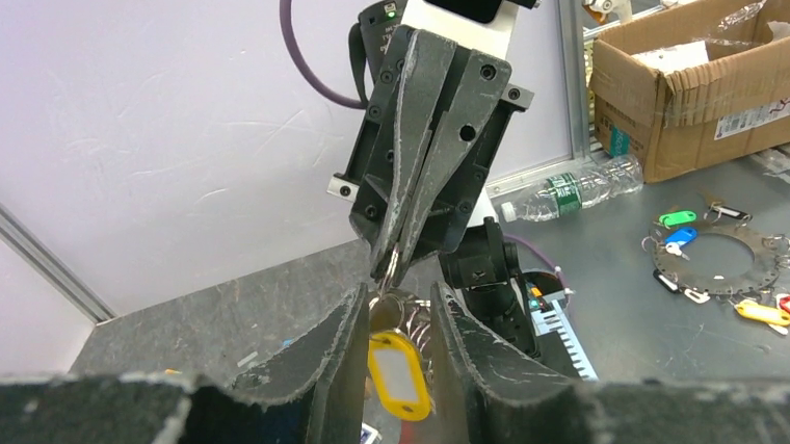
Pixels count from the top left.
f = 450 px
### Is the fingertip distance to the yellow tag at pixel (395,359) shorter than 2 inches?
Yes.

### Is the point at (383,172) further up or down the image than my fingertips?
Up.

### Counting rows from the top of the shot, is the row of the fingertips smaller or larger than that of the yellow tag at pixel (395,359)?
Smaller.

